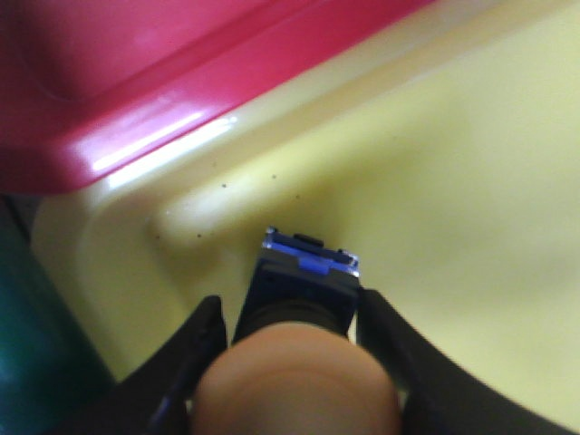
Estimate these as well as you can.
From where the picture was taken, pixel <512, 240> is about 6 inches away.
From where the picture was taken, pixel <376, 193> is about 6 inches away.
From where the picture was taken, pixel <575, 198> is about 6 inches away.
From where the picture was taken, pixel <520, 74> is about 6 inches away.
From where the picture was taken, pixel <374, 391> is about 3 inches away.
